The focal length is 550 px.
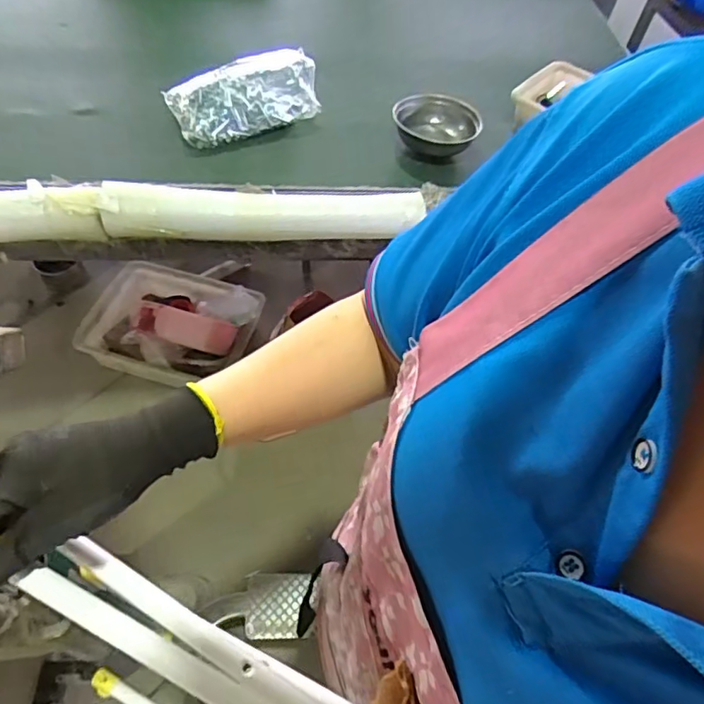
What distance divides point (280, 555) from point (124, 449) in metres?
1.190

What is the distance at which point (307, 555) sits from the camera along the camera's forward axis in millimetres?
1408

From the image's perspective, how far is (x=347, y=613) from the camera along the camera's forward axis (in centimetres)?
37.2

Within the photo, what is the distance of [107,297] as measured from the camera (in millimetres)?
1797

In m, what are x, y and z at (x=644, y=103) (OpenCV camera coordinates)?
(0.118, -0.100, 0.221)

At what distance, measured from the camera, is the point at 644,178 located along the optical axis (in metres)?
0.214

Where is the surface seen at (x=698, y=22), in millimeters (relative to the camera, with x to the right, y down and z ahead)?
(1274, -1212, 2020)

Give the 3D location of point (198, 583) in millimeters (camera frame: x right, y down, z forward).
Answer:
(-369, 555, 1318)

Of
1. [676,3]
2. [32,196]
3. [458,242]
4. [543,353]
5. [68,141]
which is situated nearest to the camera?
[543,353]

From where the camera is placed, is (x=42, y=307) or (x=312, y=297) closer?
(x=312, y=297)

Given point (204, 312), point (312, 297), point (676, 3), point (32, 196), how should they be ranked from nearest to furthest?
point (32, 196) → point (312, 297) → point (204, 312) → point (676, 3)

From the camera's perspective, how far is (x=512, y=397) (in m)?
0.226

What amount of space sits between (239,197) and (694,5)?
2089 millimetres

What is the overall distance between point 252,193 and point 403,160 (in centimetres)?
28.6

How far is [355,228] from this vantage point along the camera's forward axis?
86.6cm

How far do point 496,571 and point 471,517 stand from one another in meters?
0.022

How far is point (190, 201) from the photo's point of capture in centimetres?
84.4

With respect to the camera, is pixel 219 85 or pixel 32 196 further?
pixel 219 85

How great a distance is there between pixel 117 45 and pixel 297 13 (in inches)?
17.73

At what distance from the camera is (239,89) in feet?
3.240

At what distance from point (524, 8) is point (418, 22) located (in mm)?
315

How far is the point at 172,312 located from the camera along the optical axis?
5.313 feet

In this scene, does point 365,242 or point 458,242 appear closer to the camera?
point 458,242
